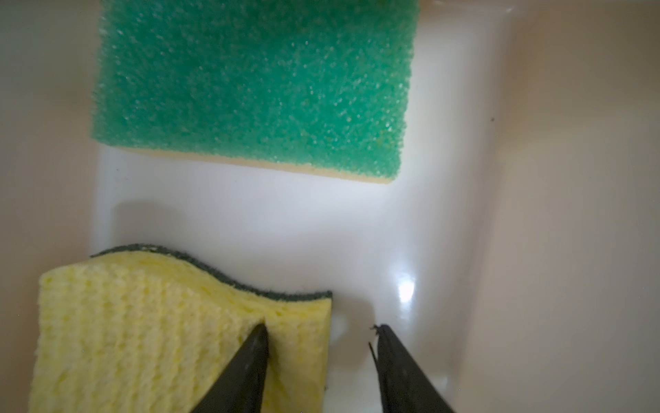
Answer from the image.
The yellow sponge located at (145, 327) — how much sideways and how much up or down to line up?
left by 69 mm / up by 8 mm
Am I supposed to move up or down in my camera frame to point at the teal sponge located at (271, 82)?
up
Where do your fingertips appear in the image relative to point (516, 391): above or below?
above
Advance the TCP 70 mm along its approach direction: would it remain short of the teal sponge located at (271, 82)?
no
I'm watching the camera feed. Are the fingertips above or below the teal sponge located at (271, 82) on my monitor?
below
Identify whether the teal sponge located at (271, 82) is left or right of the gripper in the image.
left
